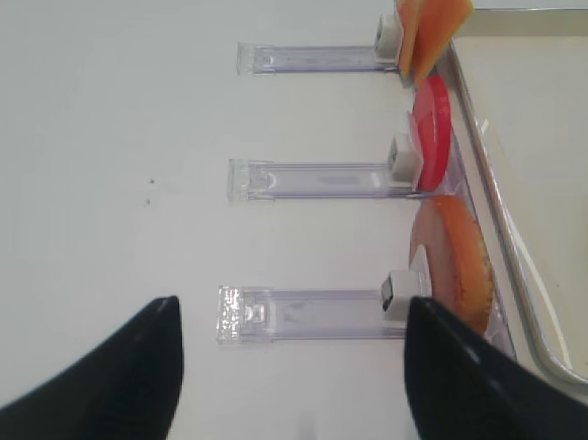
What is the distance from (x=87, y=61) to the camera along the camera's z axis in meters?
0.449

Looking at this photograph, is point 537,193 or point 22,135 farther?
point 22,135

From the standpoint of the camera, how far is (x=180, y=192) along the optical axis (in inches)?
14.43

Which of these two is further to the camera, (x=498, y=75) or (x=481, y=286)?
(x=498, y=75)

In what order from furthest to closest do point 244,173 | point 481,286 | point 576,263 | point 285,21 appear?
point 285,21, point 244,173, point 576,263, point 481,286

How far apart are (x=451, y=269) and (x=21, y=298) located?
26.9 centimetres

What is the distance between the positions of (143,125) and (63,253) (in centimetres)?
12.2

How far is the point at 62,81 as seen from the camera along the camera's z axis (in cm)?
43.5

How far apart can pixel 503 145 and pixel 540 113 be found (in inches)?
1.91

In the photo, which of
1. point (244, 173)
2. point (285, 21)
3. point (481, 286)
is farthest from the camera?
point (285, 21)

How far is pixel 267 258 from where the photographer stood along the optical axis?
13.22 inches

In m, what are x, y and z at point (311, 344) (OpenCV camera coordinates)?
(0.010, 0.075, 0.304)

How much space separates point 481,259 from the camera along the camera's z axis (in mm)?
241

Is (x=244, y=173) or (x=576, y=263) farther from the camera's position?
(x=244, y=173)

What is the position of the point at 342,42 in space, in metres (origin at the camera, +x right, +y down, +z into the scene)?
(0.045, -0.165, 0.457)

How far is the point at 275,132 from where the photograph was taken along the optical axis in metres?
0.397

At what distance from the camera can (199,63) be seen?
444 mm

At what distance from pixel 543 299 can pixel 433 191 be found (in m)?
0.098

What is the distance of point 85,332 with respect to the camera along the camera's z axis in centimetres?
31.4

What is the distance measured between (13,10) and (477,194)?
474 millimetres

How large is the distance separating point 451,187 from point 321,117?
12.0 centimetres

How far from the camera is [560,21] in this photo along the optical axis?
43.7 cm

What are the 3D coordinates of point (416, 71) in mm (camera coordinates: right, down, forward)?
(101, -123, 407)
